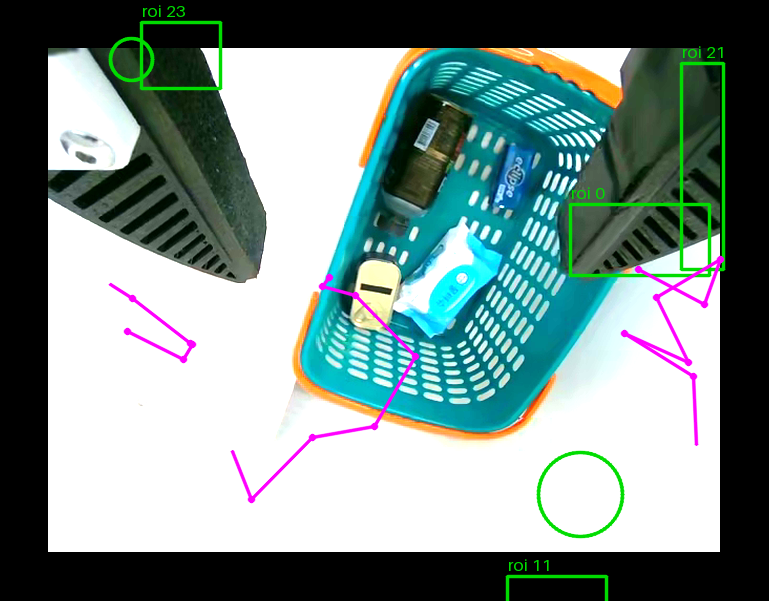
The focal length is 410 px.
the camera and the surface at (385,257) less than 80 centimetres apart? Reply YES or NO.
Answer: YES
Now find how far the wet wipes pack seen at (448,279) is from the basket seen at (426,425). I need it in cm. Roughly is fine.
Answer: 19 centimetres
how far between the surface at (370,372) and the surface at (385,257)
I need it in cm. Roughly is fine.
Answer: 16 centimetres
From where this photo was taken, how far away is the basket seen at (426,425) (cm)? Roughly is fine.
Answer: 48 centimetres
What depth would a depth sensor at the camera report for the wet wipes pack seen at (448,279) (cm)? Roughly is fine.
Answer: 54 centimetres
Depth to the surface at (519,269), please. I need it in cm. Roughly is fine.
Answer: 53 centimetres
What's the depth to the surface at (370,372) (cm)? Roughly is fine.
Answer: 51 centimetres
